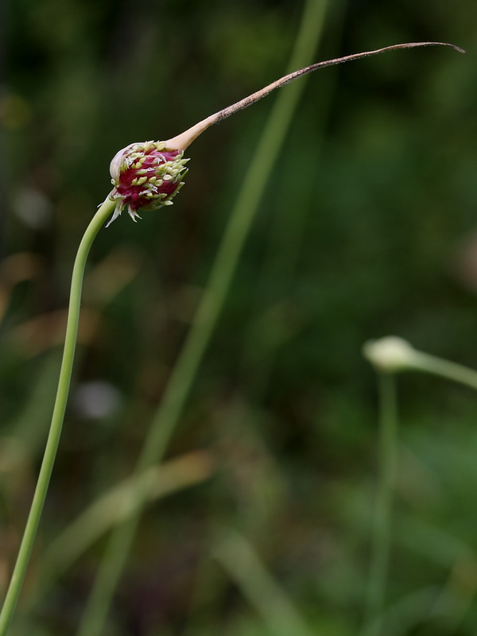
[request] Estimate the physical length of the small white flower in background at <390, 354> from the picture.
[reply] I'd guess 1.5 centimeters.
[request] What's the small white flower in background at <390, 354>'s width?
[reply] It's about 1.0 centimeters across.
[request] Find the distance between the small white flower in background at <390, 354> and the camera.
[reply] Around 32.7 centimeters.
